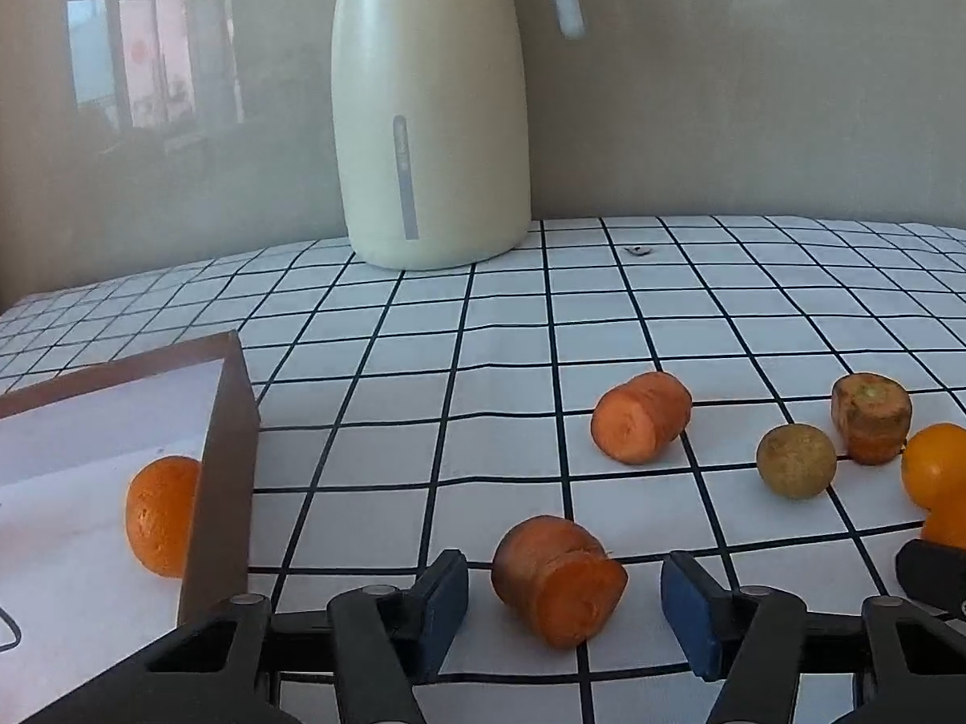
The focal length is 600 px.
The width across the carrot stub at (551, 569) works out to 3.4 centimeters.
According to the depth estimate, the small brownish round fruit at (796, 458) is 18.5 centimeters from the camera.
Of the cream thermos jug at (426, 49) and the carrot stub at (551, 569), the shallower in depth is the carrot stub.
